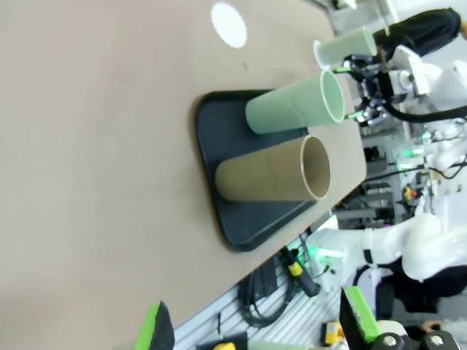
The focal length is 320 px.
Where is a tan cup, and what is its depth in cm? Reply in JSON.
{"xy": [290, 171], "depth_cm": 38.4}
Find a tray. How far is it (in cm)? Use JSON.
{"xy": [224, 134], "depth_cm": 51.4}
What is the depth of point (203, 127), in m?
0.480
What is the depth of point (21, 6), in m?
0.268
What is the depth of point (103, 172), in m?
0.349
